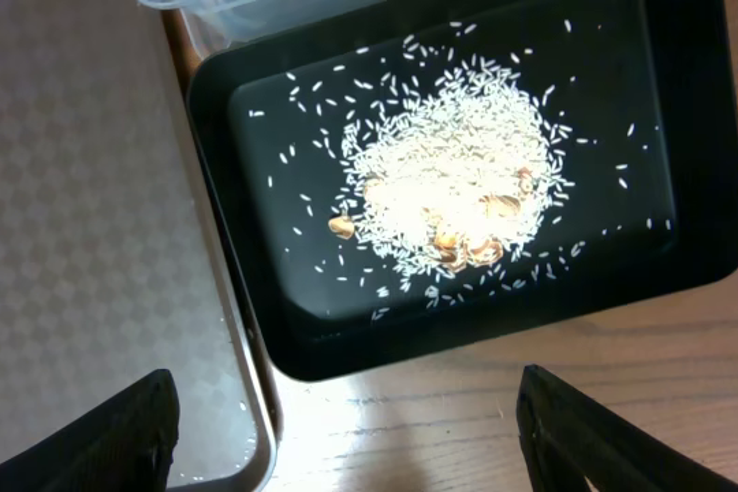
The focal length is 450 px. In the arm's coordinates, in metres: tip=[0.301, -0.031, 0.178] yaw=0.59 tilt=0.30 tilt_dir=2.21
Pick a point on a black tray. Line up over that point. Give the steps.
Black tray: at (648, 63)
Spot straight below the gripper: (344, 259)
Error right in the picture: about 0.177 m
Error up in the picture: about 0.119 m
Picture right, in the arm's axes = (cos(yaw), sin(yaw)) = (cos(0.59), sin(0.59)) = (0.831, 0.556)
Picture up, in the arm's axes = (-sin(yaw), cos(yaw)) = (-0.556, 0.831)
Move = error right * picture right + error up * picture up = 0.177 * (0.831, 0.556) + 0.119 * (-0.556, 0.831) = (0.081, 0.197) m
New position = tip + move = (0.301, -0.031) + (0.081, 0.197) = (0.382, 0.166) m
Length of the move = sqrt(0.081^2 + 0.197^2) = 0.213 m
Already lined up (within 0.02 m)? 0.213 >= 0.02, so no
